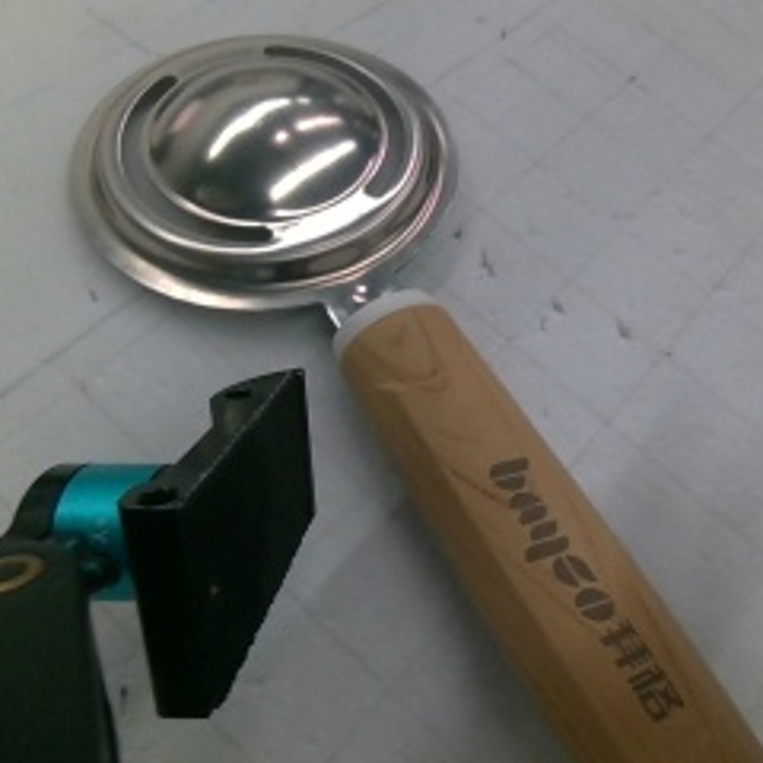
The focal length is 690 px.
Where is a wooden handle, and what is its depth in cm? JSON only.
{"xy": [637, 707], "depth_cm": 8.7}
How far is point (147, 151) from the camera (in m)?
0.129
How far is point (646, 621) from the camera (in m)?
0.093
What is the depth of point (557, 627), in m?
0.092
